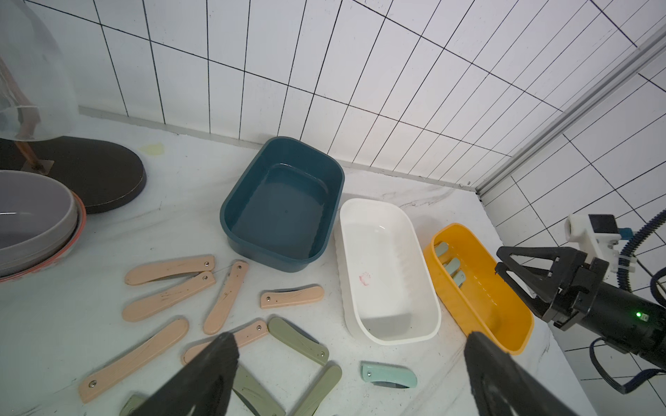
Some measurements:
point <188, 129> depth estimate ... 50.2 cm.
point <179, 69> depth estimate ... 42.4 cm.
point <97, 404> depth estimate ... 25.2 cm.
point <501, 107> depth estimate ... 57.5 cm.
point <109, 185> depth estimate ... 35.2 cm.
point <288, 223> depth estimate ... 44.3 cm.
